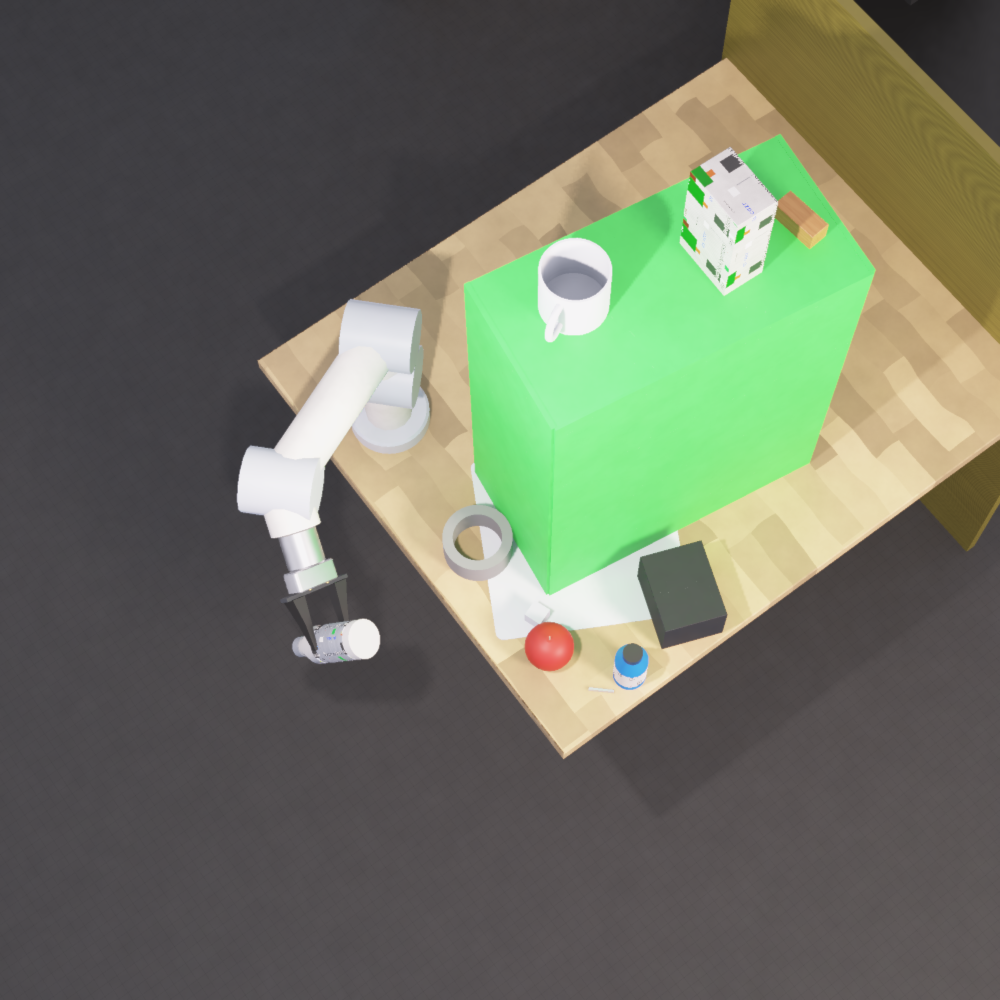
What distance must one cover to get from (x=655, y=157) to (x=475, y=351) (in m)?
0.813

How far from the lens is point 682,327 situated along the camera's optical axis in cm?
244.2

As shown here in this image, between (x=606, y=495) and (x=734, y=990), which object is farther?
(x=734, y=990)

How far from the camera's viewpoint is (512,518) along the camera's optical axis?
9.557ft

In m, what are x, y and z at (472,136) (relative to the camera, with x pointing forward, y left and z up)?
(4.051, 0.058, 0.768)

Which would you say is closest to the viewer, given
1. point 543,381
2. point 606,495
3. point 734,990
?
point 543,381

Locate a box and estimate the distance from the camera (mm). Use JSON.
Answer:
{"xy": [727, 220], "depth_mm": 2316}

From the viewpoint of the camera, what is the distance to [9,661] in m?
3.614

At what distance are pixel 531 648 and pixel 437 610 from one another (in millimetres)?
804

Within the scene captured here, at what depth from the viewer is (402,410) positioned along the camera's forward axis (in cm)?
297.6

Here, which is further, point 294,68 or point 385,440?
point 294,68

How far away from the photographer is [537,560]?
2.882m

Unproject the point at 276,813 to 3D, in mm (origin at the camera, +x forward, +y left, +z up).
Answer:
(3496, 408, -572)

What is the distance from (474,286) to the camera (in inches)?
97.18

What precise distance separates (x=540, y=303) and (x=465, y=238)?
80.0 centimetres

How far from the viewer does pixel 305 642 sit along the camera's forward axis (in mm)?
2807

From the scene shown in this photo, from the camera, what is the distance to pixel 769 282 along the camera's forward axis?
8.090ft

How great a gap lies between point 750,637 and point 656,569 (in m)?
0.795

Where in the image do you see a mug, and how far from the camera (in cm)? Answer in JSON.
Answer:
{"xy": [573, 287], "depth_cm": 246.2}
